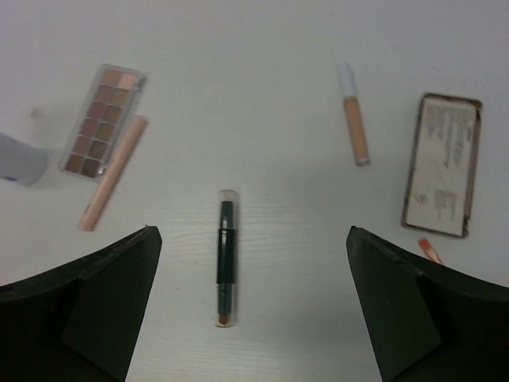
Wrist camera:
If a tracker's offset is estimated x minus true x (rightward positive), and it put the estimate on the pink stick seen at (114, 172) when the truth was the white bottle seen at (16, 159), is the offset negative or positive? positive
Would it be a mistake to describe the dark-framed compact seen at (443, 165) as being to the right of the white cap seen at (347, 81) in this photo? no
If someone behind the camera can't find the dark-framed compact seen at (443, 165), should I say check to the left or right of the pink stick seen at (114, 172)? right
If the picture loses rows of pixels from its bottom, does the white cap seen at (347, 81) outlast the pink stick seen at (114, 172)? yes
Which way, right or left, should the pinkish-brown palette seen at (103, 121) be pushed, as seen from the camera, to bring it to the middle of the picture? right
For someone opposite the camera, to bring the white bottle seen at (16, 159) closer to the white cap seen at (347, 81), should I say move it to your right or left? left
